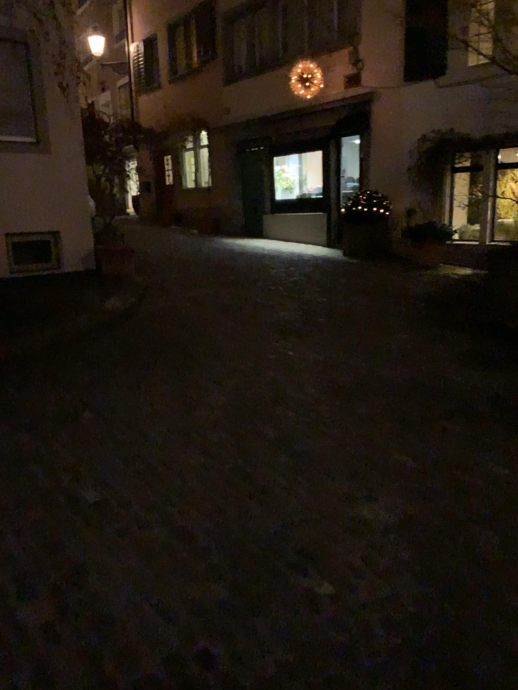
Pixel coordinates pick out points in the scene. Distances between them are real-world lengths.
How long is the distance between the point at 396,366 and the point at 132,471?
2380 millimetres

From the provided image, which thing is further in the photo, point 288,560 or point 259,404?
point 259,404

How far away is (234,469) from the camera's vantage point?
2.83 m

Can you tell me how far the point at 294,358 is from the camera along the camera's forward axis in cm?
462

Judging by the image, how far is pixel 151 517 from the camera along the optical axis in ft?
7.90

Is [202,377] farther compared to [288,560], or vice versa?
[202,377]

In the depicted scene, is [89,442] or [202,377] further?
[202,377]

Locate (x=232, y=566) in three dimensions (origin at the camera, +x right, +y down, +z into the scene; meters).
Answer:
(-0.09, 0.83, 2.08)

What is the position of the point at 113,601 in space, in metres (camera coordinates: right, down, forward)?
(-0.48, 0.88, 1.91)

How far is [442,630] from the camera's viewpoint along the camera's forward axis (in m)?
1.78

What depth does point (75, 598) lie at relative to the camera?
6.33 feet

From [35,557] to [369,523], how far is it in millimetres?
1316

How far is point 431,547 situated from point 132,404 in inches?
83.2

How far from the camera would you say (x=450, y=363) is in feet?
14.8

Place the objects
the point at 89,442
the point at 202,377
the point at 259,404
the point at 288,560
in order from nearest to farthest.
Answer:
the point at 288,560 → the point at 89,442 → the point at 259,404 → the point at 202,377

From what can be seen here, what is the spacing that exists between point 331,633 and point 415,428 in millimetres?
1722

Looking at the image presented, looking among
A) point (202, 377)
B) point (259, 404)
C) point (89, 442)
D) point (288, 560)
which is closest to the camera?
point (288, 560)

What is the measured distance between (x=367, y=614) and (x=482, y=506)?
92 cm

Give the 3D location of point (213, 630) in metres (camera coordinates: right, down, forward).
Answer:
(-0.14, 0.91, 1.78)

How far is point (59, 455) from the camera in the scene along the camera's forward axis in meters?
2.99

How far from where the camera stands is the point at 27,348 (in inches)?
192

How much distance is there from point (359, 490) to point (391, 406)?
3.64 ft

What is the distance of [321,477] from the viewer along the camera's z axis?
9.01 feet
